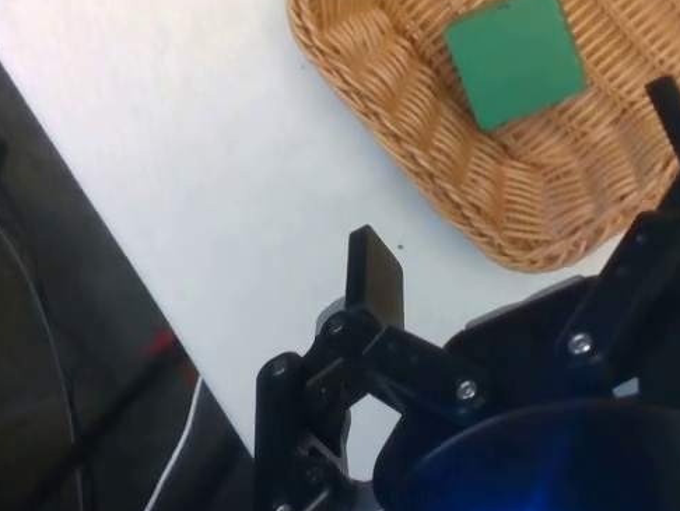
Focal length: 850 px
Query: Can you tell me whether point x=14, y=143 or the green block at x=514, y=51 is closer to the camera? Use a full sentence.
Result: Point x=14, y=143 and the green block at x=514, y=51 differ in depth, and the closer of them is the green block at x=514, y=51.
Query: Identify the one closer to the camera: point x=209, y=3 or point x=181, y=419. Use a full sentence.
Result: Of point x=209, y=3 and point x=181, y=419, nearest the camera position is point x=209, y=3.
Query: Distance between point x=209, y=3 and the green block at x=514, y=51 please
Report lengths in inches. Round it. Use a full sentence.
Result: Point x=209, y=3 and the green block at x=514, y=51 are 7 in apart.
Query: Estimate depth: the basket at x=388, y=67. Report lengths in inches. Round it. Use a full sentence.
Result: From the viewpoint of this photo, the basket at x=388, y=67 is 17 in away.
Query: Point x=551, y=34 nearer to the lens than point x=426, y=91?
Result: yes
